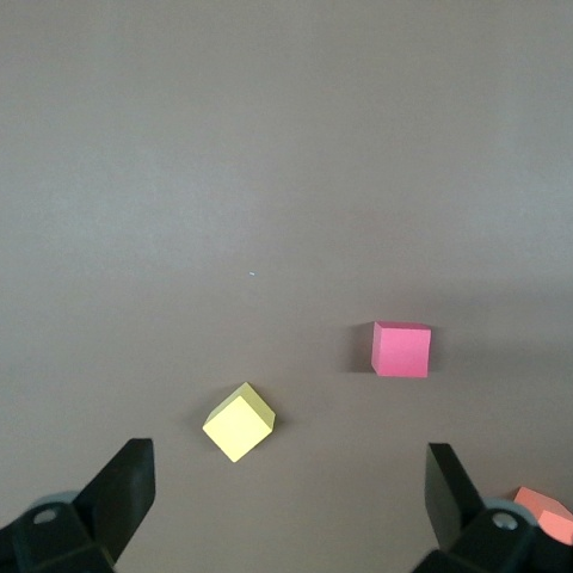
(1) Would you need to slide right to line up with the yellow block?
Solution: no
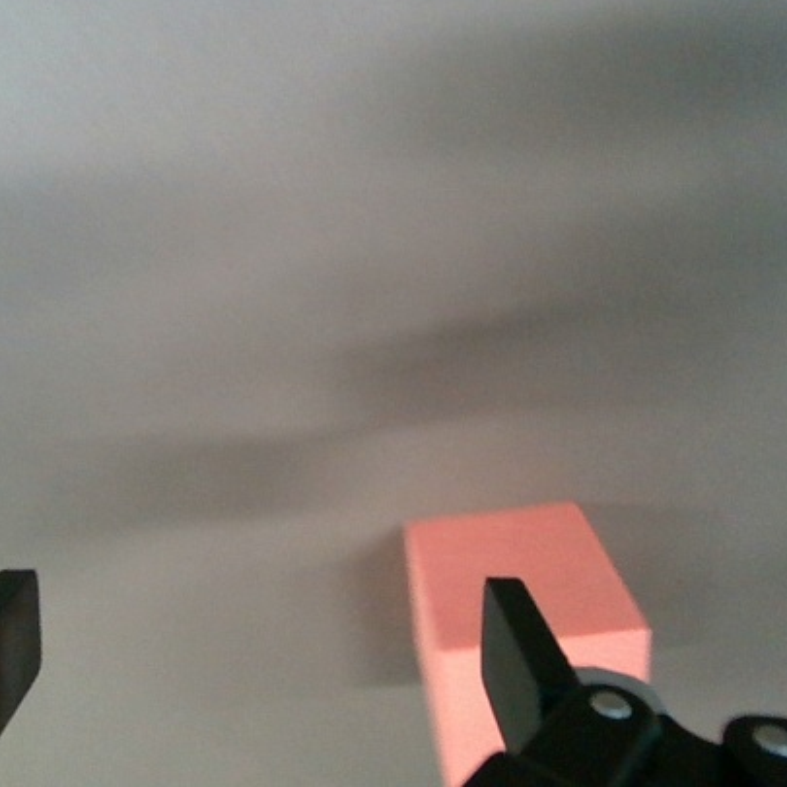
(2) Would you need to slide right to line up with the orange block at 459,585?
Solution: yes
